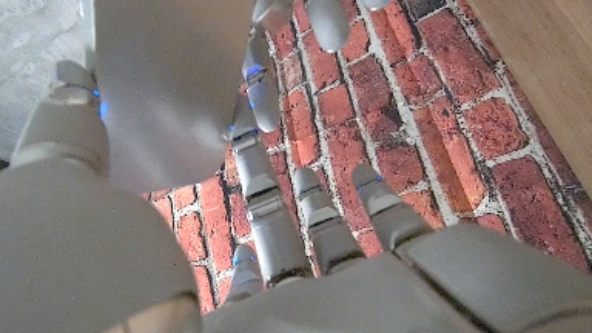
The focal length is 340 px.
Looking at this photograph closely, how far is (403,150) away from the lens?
1.932ft

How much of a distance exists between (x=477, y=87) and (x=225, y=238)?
47.3 cm

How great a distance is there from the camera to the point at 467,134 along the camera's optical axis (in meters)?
0.565

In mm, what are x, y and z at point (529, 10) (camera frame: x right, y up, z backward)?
(267, 166, -467)

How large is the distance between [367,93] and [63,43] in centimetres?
89.4

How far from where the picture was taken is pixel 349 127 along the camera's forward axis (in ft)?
2.120

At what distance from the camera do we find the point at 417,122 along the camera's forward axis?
1.986 ft

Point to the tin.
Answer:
[167,48]

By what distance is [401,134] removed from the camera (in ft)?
1.984

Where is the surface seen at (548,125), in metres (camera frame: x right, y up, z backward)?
(0.326, 0.046, -0.519)

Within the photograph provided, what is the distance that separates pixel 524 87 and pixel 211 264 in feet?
1.829

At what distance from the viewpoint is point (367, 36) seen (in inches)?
28.90

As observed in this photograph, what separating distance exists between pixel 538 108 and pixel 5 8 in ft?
3.834

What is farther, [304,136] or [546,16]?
[304,136]

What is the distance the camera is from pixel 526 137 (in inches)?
20.96

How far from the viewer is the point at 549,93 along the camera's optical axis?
1.599 feet

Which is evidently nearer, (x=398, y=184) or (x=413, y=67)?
(x=398, y=184)

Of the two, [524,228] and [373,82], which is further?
[373,82]
